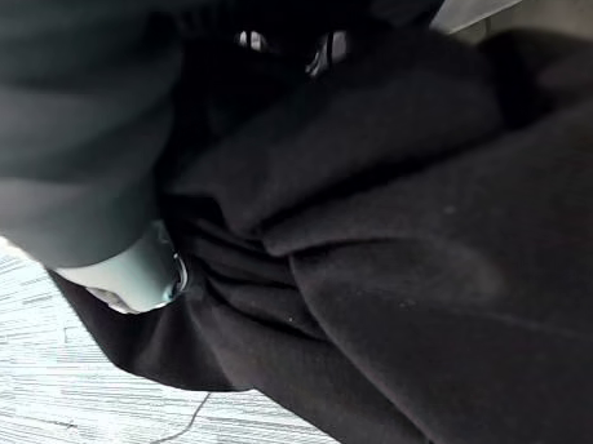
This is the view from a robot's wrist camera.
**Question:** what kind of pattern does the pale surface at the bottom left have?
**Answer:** it has lots of thin streaky lines running across it.

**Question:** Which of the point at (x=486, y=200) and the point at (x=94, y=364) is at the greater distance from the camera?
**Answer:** The point at (x=94, y=364).

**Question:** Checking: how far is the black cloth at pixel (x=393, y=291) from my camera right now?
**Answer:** Roughly 6.8 cm.

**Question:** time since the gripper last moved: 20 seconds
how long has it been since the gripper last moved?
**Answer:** it's been 20 seconds since the gripper last moved.

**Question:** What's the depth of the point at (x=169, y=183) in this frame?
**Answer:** Roughly 7.7 cm.

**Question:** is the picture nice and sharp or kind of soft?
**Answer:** it's kind of soft and blurry, without much fine detail.

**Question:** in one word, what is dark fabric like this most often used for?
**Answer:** clothing

